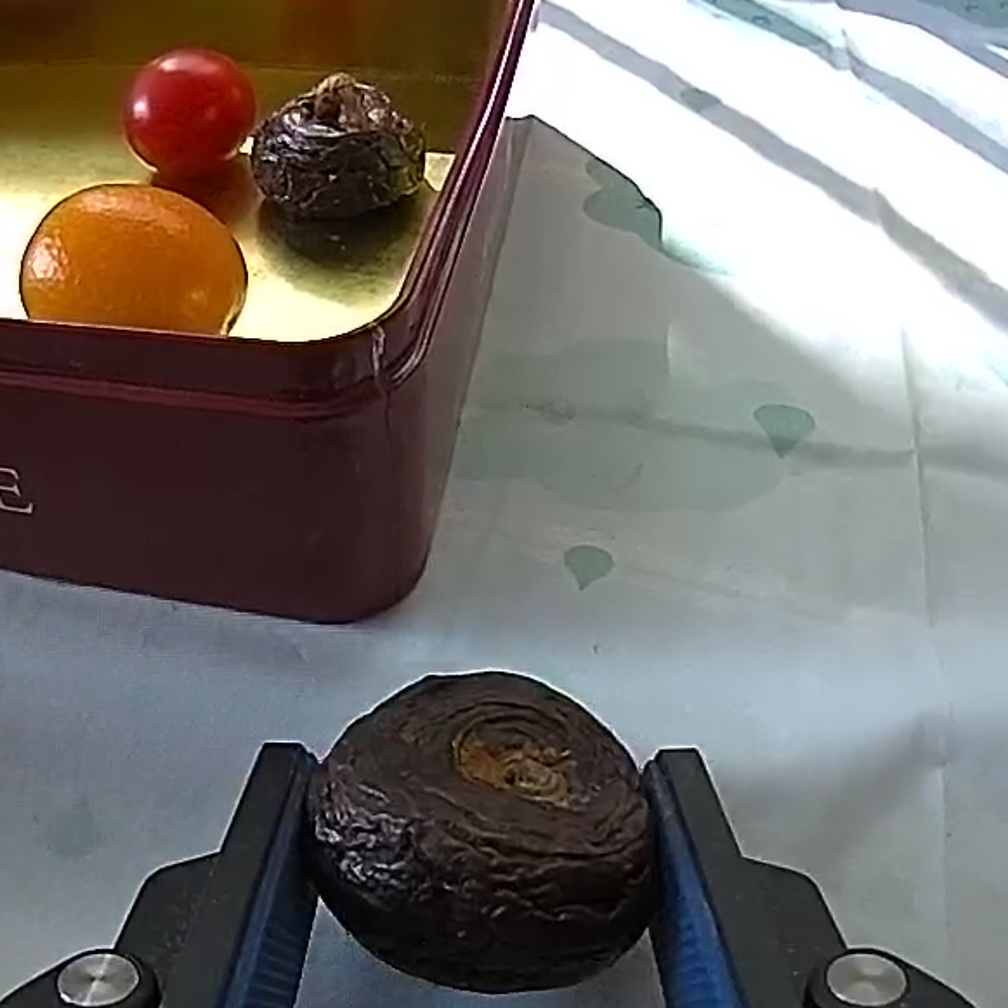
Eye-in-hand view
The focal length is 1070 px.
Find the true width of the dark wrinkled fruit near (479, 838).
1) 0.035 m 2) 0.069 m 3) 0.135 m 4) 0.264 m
1
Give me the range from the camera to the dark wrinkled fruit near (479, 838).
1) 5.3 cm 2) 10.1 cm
2
